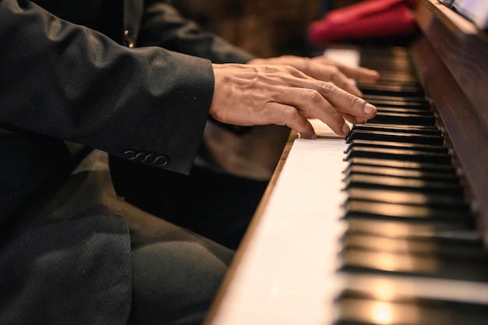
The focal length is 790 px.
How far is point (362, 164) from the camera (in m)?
0.605
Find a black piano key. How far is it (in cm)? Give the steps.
Location: (417, 245)
Endpoints: (341, 239), (484, 250)
Apparent size = √((484 - 341)² + (250 - 239)²) = 143 px
Actual size ≈ 9.3 cm
Depth = focal length · actual size / apparent size = 790 · 9.3 / 143 = 51.4 cm
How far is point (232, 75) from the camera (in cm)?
68.4
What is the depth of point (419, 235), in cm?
52.0
